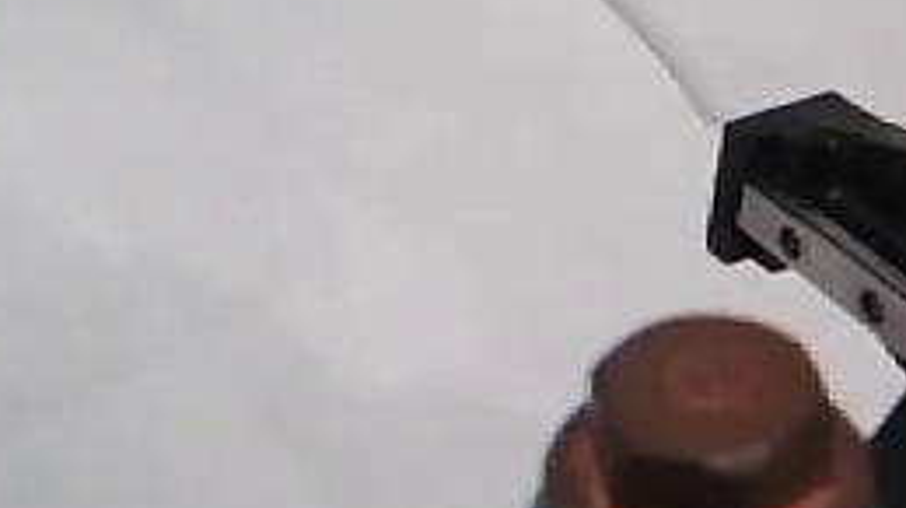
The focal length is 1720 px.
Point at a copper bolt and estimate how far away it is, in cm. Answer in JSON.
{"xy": [715, 478], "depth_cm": 9.4}
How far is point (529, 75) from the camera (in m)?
0.72
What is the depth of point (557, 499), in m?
0.10
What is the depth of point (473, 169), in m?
0.65
